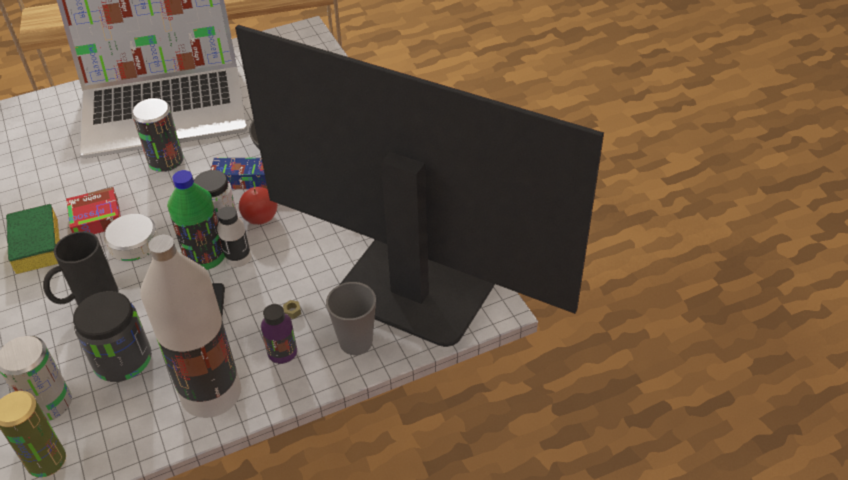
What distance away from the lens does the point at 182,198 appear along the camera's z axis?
4.552ft

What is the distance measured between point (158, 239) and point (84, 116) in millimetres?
779

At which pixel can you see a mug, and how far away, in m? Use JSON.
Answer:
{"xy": [80, 272], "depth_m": 1.363}

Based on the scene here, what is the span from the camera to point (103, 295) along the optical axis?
1.298 m

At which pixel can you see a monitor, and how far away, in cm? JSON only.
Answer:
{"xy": [424, 182], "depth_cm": 125.1}

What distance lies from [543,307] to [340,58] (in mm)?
1347

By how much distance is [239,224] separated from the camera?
1.438 meters

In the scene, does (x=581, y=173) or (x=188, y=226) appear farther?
(x=188, y=226)

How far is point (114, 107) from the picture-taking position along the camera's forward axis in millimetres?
1773

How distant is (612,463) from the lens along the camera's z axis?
2.062 metres

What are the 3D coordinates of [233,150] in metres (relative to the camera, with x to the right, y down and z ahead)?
(-0.356, -0.167, 1.693)

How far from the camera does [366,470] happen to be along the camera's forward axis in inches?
81.29

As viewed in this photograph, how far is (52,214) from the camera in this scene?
153.2cm

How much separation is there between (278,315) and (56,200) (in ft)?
1.891

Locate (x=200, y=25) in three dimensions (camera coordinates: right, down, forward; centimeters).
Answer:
(-44.7, -42.9, 180.9)

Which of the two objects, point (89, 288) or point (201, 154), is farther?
point (201, 154)

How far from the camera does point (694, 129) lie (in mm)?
2883

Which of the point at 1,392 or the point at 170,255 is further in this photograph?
the point at 1,392

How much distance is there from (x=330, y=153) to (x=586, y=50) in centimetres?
208.9
